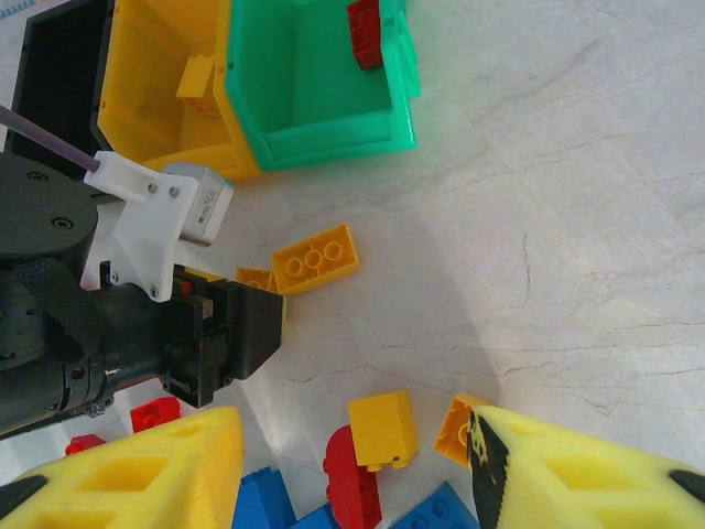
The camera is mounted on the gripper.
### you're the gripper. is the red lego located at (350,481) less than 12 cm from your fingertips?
no

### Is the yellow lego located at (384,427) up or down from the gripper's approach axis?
down

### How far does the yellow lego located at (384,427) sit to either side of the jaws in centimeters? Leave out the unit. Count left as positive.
-2

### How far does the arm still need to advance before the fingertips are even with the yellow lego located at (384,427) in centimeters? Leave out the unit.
12

